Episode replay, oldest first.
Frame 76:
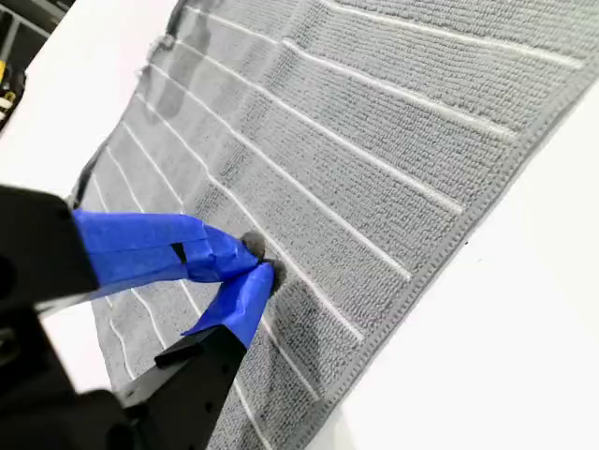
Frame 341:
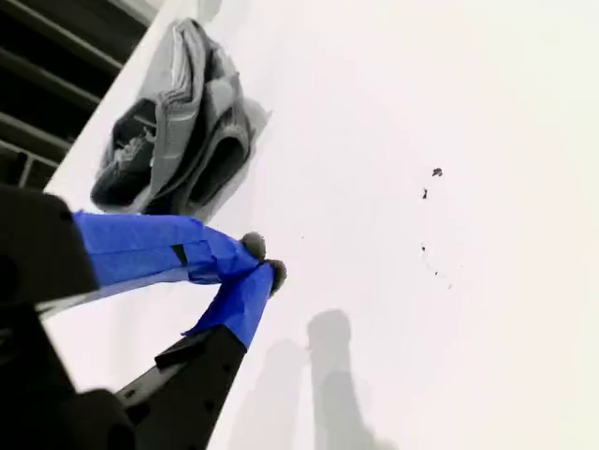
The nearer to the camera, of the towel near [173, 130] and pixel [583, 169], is pixel [583, 169].
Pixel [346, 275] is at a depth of 6.3 in.
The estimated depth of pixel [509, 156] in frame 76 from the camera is 4.9 in.
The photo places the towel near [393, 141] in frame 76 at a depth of 5.8 in.
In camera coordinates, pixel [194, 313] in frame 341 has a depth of 8.7 in.
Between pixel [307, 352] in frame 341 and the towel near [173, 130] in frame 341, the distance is 5.0 in.
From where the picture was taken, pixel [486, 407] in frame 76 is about 4.4 in away.
